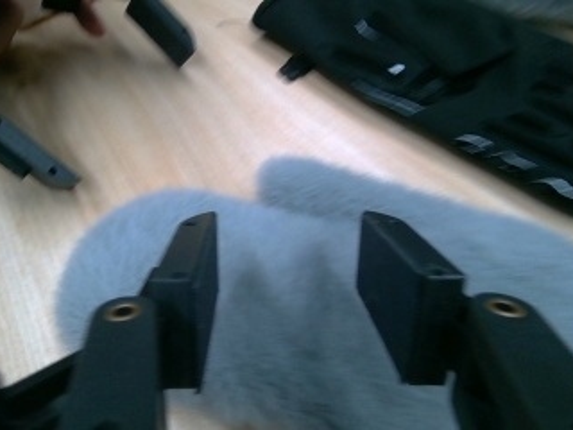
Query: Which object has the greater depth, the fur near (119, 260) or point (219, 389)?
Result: the fur near (119, 260)
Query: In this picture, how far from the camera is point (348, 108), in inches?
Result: approx. 7.9 inches
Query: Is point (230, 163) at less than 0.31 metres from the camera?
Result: yes
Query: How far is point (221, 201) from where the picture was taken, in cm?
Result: approx. 16.6 centimetres
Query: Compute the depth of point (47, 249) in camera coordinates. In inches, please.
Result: approx. 6.4 inches
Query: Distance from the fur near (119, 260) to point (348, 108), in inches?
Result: approx. 5.2 inches
